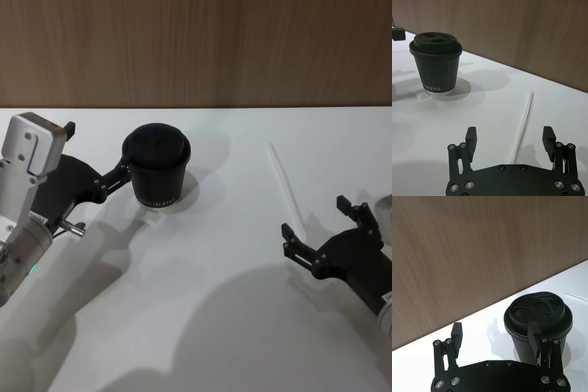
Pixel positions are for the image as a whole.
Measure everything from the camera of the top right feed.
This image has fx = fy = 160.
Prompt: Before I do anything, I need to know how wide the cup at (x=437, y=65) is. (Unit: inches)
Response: 3 in

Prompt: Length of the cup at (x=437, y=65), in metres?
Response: 0.11 m

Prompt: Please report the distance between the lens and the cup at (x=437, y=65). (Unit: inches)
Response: 11 in

